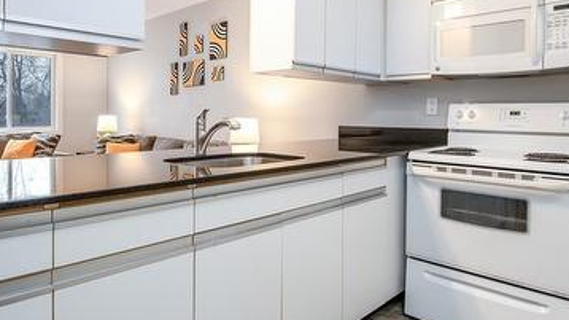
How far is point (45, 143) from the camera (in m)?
4.736
